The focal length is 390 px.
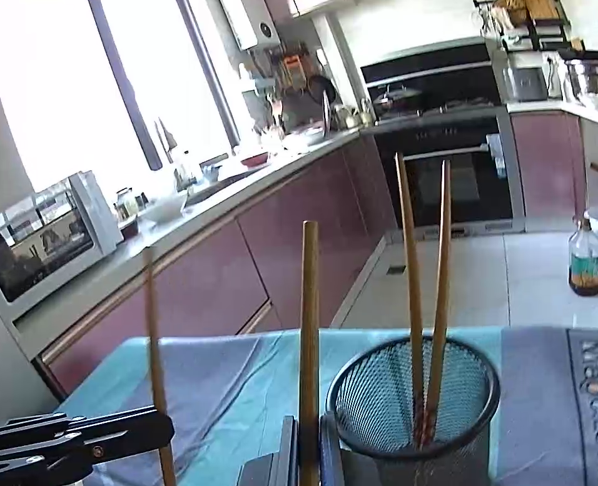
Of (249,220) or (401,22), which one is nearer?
(249,220)

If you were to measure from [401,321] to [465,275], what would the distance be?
18.77 inches

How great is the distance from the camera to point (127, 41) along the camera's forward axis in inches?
65.61

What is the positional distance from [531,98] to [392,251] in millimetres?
1299

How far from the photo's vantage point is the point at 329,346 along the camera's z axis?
14.92 inches

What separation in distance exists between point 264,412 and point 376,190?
2133 mm

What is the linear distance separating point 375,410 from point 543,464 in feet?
0.414

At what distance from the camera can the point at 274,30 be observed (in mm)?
2366

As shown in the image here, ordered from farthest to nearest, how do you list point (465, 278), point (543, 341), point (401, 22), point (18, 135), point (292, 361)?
point (401, 22) > point (465, 278) > point (18, 135) > point (292, 361) > point (543, 341)

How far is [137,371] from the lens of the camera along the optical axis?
466mm

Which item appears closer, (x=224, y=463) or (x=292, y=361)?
(x=224, y=463)

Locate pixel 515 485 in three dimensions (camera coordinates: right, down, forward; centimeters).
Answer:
(13.8, 14.3, 17.6)

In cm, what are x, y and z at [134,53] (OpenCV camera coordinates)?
(-83.8, -104.3, 171.2)

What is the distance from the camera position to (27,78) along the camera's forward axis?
3.848 ft

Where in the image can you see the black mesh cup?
[428, 438]

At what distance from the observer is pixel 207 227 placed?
3.455 ft

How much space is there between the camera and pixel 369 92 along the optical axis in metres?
2.487

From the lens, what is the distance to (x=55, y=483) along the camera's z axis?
0.329ft
